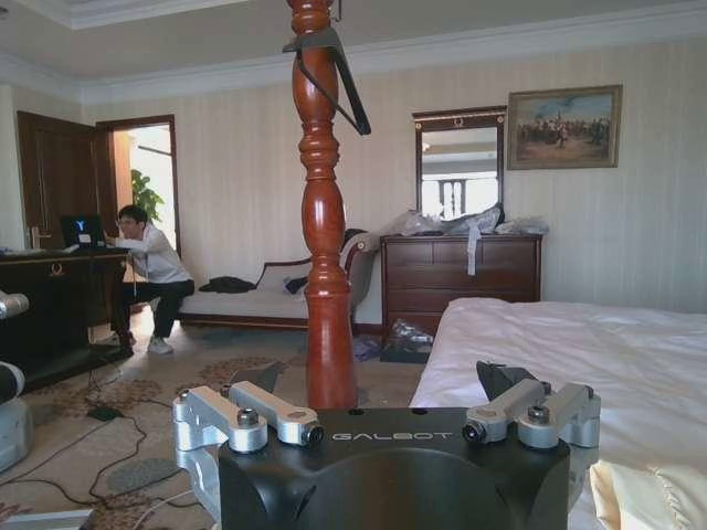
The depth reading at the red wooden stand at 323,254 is 0.79 meters.
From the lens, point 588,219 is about 3.44 meters away.
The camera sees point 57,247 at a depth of 4.10 meters.
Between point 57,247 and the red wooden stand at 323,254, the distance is 4.32 meters.
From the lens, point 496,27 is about 3.40 meters away.
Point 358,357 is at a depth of 3.14 meters.
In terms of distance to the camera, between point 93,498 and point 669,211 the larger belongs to point 669,211.
